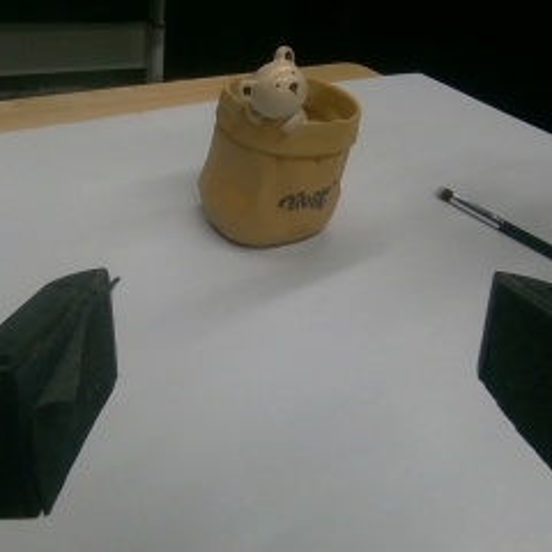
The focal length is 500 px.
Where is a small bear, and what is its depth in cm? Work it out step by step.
Location: (274, 90)
Edges: (261, 67), (292, 129)
Size in pixels = sqrt((292 - 261)^2 + (129 - 67)^2) = 69 px
Actual size ≈ 3.2 cm
Distance from the camera = focal length * actual size / size in pixels = 500 * 3.2 / 69 = 23.2 cm
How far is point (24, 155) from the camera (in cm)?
33.2
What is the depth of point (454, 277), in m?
0.30
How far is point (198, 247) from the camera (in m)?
0.28
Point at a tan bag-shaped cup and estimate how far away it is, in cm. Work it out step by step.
Location: (274, 171)
Edges: (210, 145), (340, 176)
Size in pixels = sqrt((340 - 210)^2 + (176 - 145)^2) = 134 px
Actual size ≈ 7.4 cm
Distance from the camera = focal length * actual size / size in pixels = 500 * 7.4 / 134 = 27.6 cm
